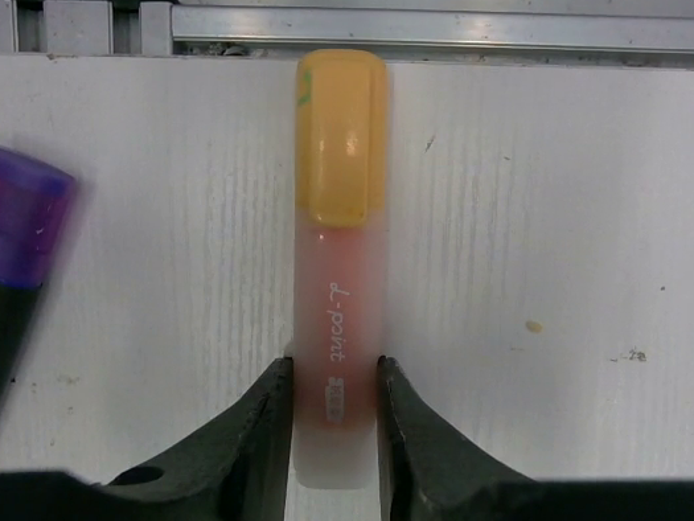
Operator: Relative to the camera, is the spot at pixel (x=291, y=46) farther off than the spot at pixel (x=665, y=130)? Return a boolean.
Robot: True
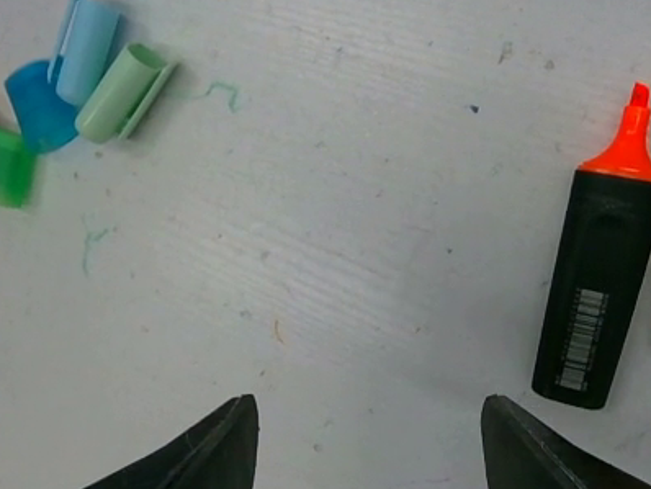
Operator: Relative to the camera, is the spot at pixel (x=278, y=146) farther off than the spot at pixel (x=22, y=193)? Return a boolean.
Robot: False
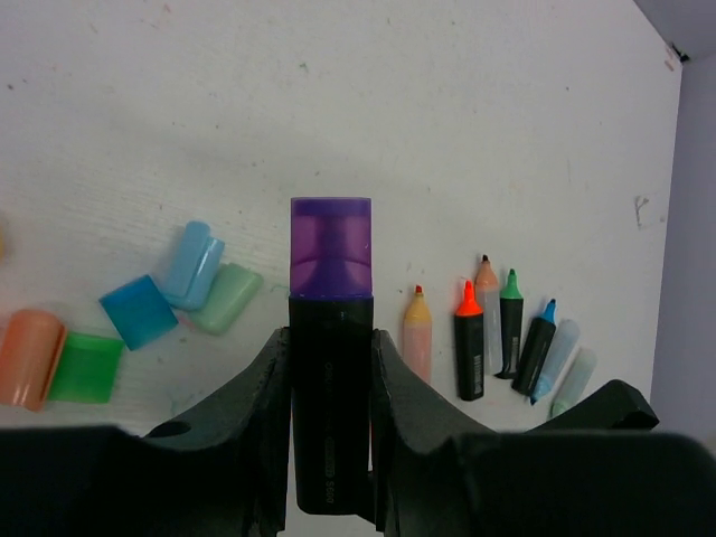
Operator: Relative to the camera, is the spot at pixel (x=443, y=25) farther off than the spot at pixel (x=341, y=88)? Return a boolean.
Robot: True
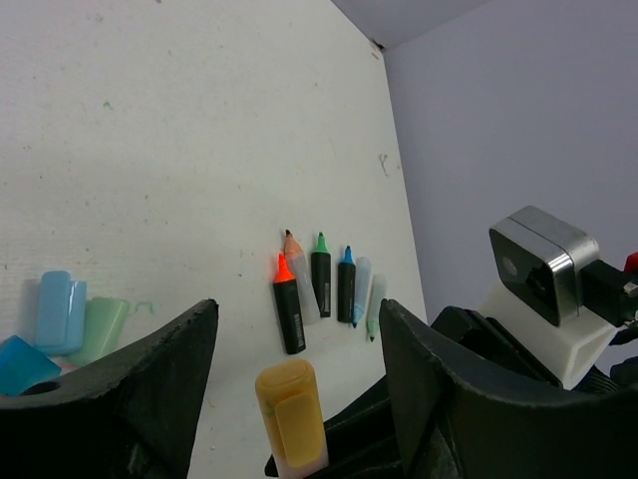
Operator: Relative to the camera, is the spot at pixel (x=151, y=242) farther off than the spot at pixel (x=448, y=205)? Return a boolean.
Robot: False
